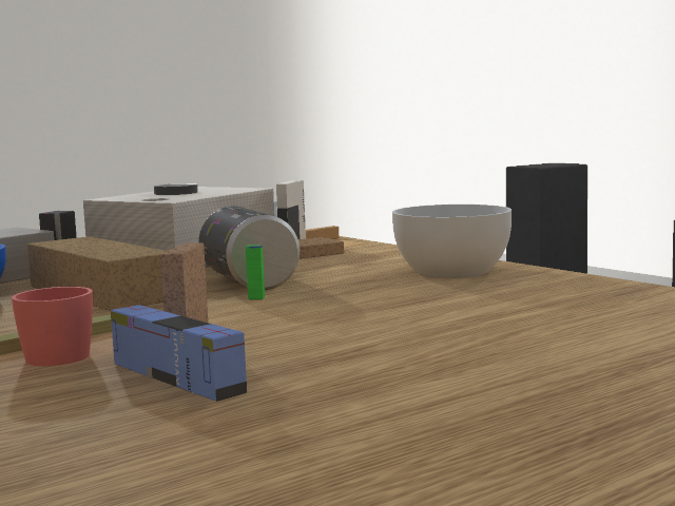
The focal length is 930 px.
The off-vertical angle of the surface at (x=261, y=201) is 0 deg.
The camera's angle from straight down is 81 deg.
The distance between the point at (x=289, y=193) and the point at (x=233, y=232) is 27.6 cm.
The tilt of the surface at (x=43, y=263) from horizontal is 90 deg.
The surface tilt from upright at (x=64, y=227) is 0 deg.
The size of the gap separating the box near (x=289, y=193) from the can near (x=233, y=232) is 14.4 cm.
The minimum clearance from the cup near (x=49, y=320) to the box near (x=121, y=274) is 12.8 cm.
